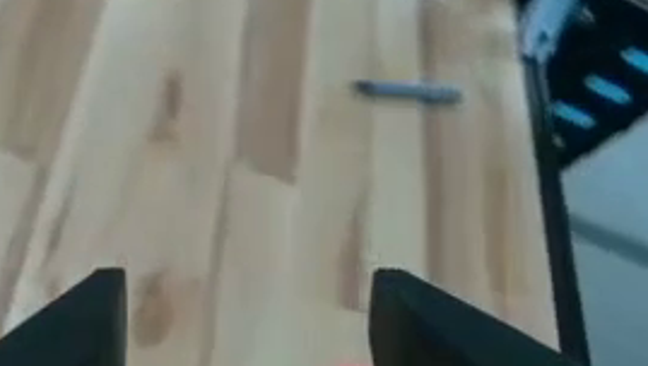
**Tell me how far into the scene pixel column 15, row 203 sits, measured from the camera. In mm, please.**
351 mm

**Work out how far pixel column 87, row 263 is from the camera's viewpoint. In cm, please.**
35.6 cm

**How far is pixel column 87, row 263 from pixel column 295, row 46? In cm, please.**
21.6 cm

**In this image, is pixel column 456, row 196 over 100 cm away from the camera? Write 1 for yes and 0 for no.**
0

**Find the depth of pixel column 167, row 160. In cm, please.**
40.9 cm

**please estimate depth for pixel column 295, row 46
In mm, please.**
506 mm

